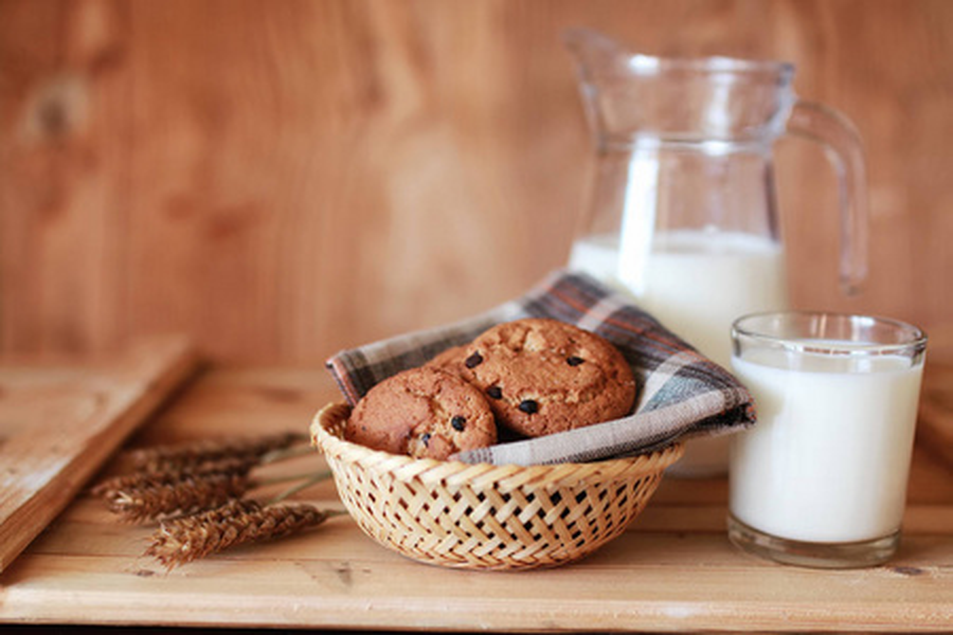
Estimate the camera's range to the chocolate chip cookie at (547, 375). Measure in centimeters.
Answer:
Approximately 58.4 centimetres.
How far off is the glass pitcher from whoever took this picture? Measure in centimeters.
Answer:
Approximately 69.1 centimetres.
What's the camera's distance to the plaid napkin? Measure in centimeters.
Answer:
Approximately 65.0 centimetres.
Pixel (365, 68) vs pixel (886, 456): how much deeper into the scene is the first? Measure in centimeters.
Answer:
Approximately 29.4 centimetres.
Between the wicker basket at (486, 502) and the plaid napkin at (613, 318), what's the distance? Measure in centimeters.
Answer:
Approximately 13.7 centimetres.
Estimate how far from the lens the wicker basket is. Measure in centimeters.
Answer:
Approximately 54.3 centimetres.
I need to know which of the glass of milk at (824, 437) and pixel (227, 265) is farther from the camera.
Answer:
Pixel (227, 265).
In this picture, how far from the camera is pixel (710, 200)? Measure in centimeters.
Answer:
Approximately 69.3 centimetres.
